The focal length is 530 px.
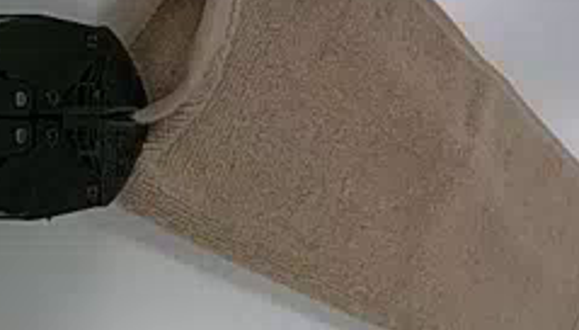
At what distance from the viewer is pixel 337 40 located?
253mm

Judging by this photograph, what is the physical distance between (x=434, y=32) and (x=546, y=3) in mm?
126

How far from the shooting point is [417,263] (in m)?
0.297

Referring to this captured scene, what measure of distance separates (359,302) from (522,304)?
5.82 inches

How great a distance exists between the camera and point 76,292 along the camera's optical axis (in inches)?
8.10

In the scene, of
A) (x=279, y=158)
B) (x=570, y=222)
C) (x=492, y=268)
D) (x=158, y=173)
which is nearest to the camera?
(x=158, y=173)

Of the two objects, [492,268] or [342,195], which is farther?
[492,268]

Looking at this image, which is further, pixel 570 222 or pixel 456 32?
pixel 570 222

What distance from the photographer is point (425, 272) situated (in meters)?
0.300

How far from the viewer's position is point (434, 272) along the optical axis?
306 millimetres

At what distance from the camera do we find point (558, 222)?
1.234 ft

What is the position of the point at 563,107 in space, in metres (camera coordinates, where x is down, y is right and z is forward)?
(-0.042, 0.205, 0.378)

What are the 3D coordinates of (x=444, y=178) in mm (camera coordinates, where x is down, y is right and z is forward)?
(7, 90, 300)

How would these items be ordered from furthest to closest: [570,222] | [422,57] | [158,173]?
[570,222] → [422,57] → [158,173]

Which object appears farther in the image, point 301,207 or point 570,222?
point 570,222

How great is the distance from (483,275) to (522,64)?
0.143 meters

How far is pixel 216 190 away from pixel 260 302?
6.0cm

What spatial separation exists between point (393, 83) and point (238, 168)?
0.098 meters

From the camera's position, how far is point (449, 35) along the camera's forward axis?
29.5 centimetres

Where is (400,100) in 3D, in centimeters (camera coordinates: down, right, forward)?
(-3.5, 6.0, 27.7)

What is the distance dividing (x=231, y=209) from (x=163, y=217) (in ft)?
0.097

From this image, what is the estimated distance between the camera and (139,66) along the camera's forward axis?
206 mm

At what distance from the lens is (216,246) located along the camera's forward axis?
0.761 ft
